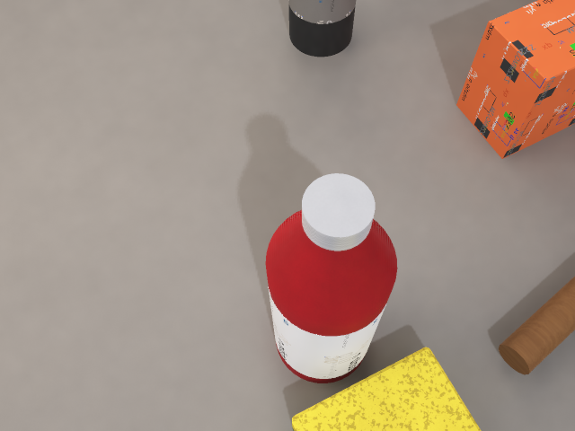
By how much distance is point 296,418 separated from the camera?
0.345 metres

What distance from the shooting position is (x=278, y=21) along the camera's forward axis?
1.793 feet

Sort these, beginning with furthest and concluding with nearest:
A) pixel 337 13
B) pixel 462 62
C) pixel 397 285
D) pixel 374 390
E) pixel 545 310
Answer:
pixel 462 62 > pixel 337 13 > pixel 397 285 > pixel 545 310 > pixel 374 390

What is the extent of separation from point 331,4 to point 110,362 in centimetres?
33.2

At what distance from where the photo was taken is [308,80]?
1.677 feet

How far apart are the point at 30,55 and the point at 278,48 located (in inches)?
9.23

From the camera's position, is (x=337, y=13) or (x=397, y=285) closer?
(x=397, y=285)

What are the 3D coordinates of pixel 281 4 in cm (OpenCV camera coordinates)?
(-0.6, -20.9, 55.7)

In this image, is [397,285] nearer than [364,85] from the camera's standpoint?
Yes

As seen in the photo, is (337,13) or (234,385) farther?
(337,13)

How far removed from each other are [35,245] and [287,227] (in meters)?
0.258

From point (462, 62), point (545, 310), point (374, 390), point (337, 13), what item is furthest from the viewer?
point (462, 62)

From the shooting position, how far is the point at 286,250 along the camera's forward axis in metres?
0.263

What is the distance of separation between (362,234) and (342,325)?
0.059 m

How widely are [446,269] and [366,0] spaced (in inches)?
11.47

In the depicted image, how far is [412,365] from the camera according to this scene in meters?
0.358

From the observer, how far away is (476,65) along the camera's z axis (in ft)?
1.457

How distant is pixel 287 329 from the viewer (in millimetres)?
303

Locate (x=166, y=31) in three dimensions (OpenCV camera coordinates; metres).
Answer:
(-0.117, -0.177, 0.543)

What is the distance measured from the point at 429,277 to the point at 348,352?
0.417 ft

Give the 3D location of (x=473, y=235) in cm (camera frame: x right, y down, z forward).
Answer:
(14.3, 1.6, 43.5)

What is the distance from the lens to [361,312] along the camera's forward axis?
0.265 m

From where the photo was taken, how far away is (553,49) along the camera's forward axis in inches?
15.55
